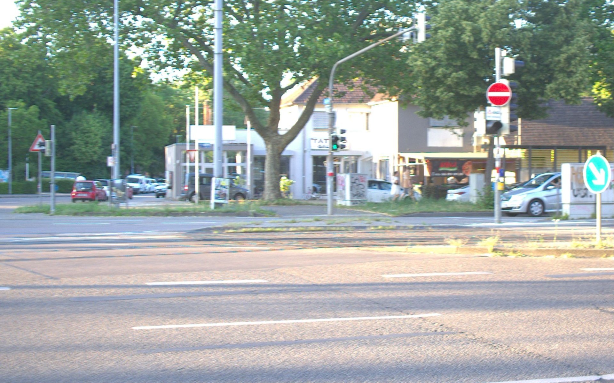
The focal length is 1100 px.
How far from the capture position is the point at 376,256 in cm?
1466

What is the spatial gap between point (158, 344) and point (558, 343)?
9.90 ft

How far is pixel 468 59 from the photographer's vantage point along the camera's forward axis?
43021 mm

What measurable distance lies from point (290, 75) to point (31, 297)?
42.3m

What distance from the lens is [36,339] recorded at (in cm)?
806

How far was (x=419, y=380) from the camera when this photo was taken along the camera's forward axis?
22.6ft

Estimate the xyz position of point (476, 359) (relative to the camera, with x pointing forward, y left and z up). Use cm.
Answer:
(769, -120, -120)

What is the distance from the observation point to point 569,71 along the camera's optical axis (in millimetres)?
40697

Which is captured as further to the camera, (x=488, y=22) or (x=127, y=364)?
(x=488, y=22)

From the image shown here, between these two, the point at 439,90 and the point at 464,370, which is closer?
the point at 464,370

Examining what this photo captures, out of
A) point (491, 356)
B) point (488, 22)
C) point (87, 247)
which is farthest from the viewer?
point (488, 22)

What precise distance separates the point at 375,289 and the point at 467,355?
349cm

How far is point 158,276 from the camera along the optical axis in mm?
11939

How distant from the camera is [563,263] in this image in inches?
559

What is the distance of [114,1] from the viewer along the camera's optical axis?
43654 mm

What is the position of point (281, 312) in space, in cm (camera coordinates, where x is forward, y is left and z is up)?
(970, 21, -110)

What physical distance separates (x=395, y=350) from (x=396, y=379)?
0.93 m

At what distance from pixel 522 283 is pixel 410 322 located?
3221 millimetres

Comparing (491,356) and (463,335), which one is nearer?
(491,356)

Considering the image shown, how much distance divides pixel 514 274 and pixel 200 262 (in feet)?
12.5

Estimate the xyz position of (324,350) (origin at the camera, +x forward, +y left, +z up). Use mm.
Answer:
(7854, -141, -1161)

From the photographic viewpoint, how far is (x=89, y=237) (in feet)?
57.1

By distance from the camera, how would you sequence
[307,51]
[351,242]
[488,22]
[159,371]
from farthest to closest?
[307,51] > [488,22] > [351,242] > [159,371]
